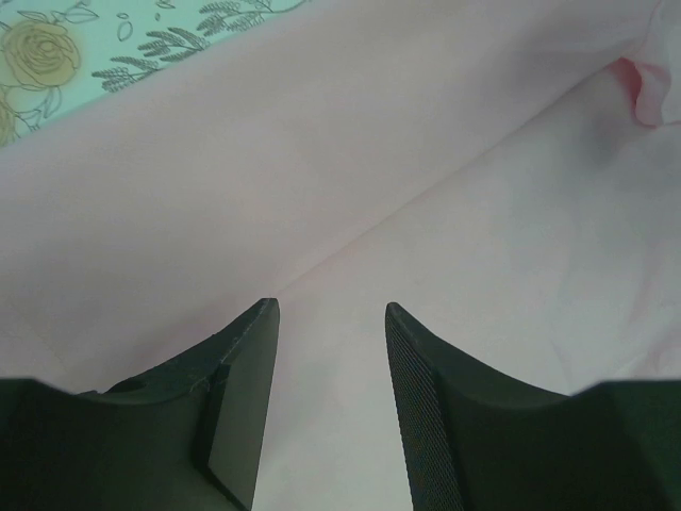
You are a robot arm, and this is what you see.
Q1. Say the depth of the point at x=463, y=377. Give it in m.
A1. ~0.081 m

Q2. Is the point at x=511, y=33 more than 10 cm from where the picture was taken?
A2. yes

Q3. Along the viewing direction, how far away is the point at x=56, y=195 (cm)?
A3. ~17.6 cm

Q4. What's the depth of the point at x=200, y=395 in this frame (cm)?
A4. ~6.9 cm

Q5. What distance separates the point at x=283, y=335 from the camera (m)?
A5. ~0.218 m

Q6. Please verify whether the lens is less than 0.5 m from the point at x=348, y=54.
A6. yes

